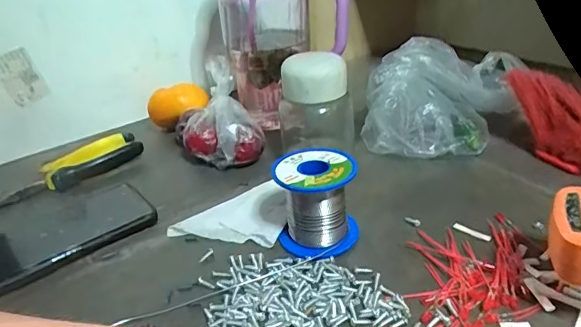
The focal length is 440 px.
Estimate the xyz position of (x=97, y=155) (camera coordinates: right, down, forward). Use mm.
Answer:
(-203, -8, 466)

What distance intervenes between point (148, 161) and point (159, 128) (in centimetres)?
7.8

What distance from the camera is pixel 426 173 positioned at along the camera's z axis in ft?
1.392

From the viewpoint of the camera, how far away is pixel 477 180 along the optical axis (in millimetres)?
413

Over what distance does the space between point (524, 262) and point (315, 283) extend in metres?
0.153

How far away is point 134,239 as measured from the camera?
14.42 inches

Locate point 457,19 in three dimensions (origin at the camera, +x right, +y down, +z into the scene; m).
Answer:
(0.315, -0.270, 0.831)

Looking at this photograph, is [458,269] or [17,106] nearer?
[458,269]

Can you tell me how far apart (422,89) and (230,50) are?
0.229 meters

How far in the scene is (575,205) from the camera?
0.277 m

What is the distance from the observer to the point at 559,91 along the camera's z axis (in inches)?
17.35

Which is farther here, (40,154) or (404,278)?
(40,154)

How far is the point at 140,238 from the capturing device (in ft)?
1.199

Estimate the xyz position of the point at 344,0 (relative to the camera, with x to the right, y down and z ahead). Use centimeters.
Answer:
(6.1, -18.4, 49.7)

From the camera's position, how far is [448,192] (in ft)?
1.296

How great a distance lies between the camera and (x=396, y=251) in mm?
346

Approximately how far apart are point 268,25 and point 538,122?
31.8 cm

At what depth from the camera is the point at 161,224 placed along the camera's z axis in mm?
381

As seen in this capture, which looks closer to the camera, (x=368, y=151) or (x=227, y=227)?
(x=227, y=227)

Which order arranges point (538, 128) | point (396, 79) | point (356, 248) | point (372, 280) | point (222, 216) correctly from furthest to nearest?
1. point (396, 79)
2. point (538, 128)
3. point (222, 216)
4. point (356, 248)
5. point (372, 280)

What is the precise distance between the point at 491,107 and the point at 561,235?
1.004 ft

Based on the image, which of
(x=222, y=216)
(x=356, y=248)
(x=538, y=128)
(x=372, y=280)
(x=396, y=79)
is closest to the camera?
(x=372, y=280)

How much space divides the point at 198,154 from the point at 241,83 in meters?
0.150
